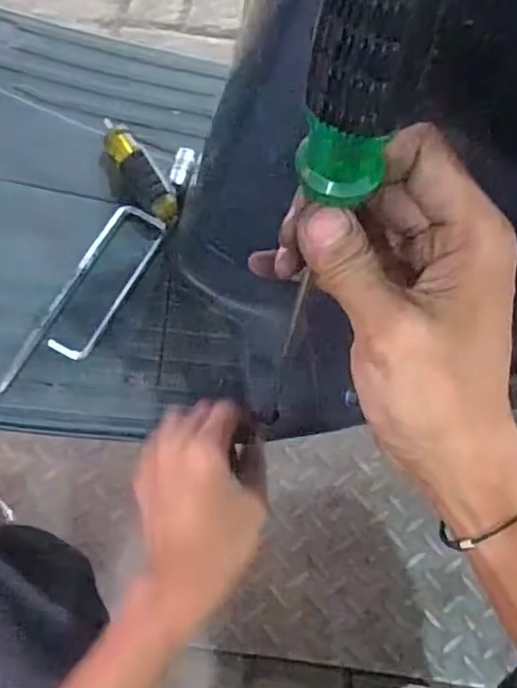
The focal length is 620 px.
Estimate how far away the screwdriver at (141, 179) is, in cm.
55.0
